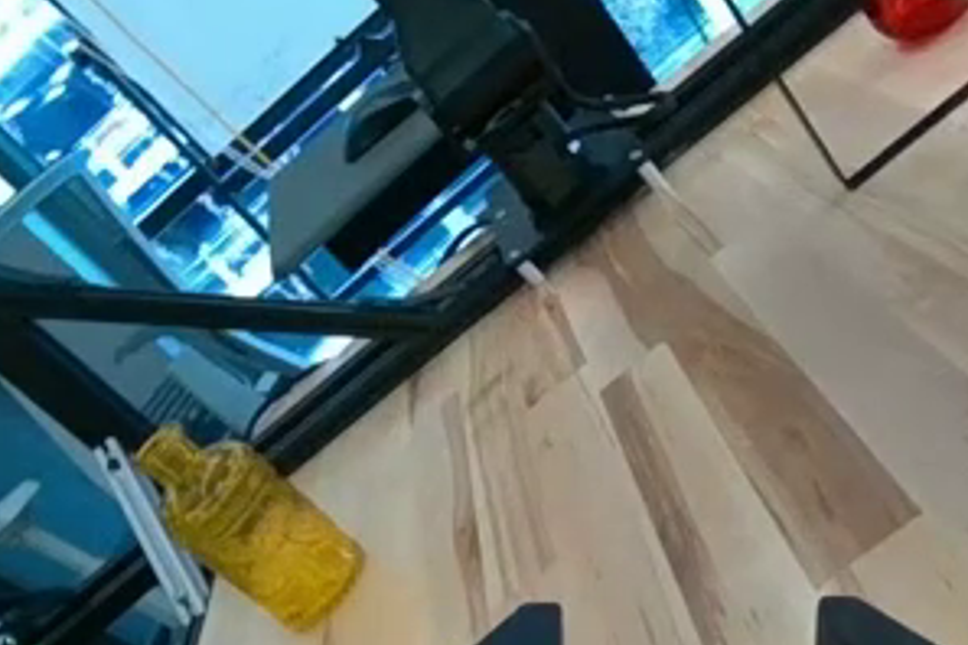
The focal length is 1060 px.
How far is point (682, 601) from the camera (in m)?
0.40
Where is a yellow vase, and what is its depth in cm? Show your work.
Pixel: (249, 522)
Endpoints: (151, 437), (338, 605)
Size in the image = √((338 - 151)² + (605 - 437)²) = 251 px
True size ≈ 13.4 cm
Depth = focal length × true size / size in the image = 1060 × 13.4 / 251 = 56.6 cm
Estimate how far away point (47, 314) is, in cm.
71.3
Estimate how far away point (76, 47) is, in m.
3.22
